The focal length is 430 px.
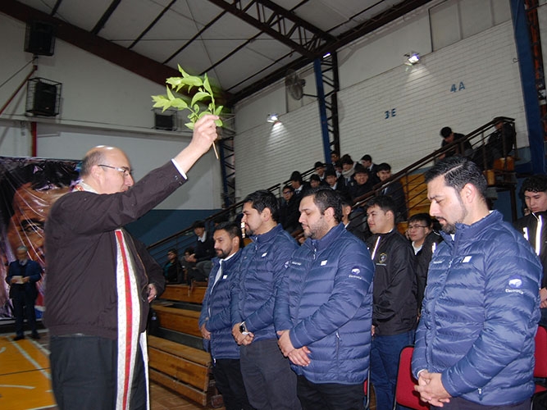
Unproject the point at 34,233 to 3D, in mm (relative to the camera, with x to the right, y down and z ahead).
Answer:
(-5189, 614, 9578)

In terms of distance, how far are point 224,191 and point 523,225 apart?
1218cm

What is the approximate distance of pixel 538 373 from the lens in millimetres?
2695

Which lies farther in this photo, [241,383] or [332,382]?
[241,383]

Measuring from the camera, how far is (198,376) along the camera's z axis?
460 centimetres

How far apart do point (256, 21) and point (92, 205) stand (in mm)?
9930

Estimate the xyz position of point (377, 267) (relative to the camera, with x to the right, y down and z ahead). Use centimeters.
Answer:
(86, 52, 354)

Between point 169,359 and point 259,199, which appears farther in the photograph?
point 169,359

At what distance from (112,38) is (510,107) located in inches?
438

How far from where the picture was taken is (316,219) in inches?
107

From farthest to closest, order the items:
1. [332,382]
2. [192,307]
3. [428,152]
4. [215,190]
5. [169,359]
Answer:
1. [215,190]
2. [428,152]
3. [192,307]
4. [169,359]
5. [332,382]

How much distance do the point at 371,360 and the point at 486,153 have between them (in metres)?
5.20

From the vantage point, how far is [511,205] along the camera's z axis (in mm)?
7496

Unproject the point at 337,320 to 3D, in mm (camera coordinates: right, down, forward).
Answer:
(343, 616, 2306)

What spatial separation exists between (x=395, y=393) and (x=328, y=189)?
1307 mm

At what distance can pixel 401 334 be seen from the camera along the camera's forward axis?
3.30 metres

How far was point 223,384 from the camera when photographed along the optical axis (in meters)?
3.52

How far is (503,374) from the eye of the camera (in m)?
1.66

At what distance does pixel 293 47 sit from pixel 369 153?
3353 mm

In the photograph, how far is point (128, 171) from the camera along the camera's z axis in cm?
206

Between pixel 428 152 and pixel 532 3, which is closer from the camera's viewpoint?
pixel 532 3

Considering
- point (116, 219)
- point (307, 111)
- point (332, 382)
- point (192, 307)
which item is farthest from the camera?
point (307, 111)

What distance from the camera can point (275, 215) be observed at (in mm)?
3419
